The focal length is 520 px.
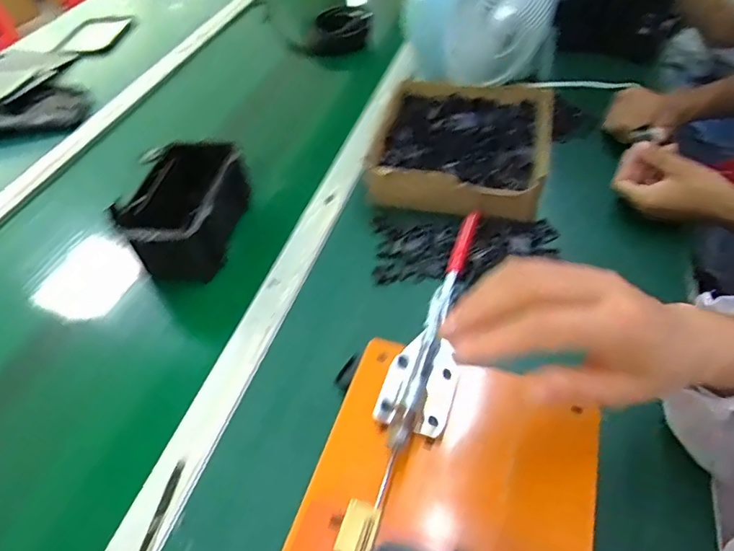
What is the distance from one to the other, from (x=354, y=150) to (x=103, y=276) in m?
1.097

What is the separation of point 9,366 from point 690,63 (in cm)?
171.6

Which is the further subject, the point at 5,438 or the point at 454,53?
the point at 5,438

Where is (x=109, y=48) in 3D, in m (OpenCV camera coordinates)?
(-0.519, -0.457, 1.041)

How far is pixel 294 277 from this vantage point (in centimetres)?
57.4

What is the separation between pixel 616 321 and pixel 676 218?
382mm

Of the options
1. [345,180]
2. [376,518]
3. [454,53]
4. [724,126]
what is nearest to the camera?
[376,518]

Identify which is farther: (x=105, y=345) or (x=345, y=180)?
(x=105, y=345)

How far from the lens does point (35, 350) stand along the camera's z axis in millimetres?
1364

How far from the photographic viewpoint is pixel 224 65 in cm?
96.1

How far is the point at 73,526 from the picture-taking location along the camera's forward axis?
1343 mm

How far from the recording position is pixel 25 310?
4.427ft

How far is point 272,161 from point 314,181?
9.5 cm

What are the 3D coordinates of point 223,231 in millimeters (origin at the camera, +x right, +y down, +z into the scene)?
(-165, -51, 595)

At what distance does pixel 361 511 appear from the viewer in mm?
302

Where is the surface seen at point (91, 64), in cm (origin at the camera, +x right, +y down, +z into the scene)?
(-55.0, -42.2, 103.2)

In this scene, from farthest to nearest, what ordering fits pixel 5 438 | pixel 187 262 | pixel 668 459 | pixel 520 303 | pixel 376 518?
1. pixel 5 438
2. pixel 187 262
3. pixel 668 459
4. pixel 376 518
5. pixel 520 303

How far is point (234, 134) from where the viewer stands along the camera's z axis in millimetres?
1046

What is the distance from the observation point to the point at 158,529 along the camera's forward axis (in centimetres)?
40.6

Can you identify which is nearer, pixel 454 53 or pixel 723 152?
pixel 454 53

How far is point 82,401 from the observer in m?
1.400

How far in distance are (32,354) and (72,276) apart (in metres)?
0.226

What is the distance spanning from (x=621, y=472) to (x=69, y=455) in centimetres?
143.9
